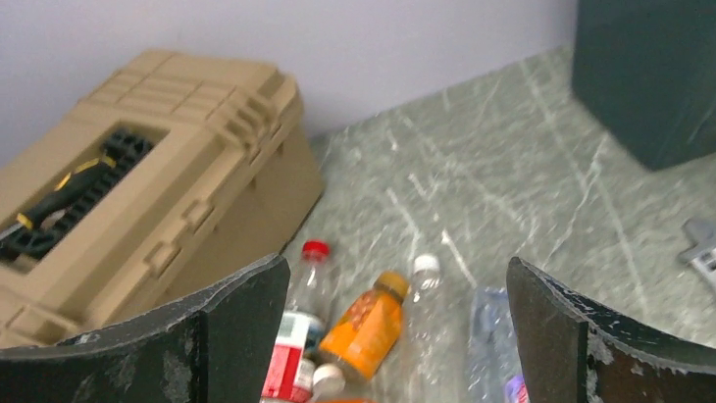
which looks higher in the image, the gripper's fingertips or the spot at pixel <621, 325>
The gripper's fingertips.
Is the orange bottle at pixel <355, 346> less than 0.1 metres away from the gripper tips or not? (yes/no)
No.
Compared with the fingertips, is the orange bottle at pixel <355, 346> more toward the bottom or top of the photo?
Bottom.
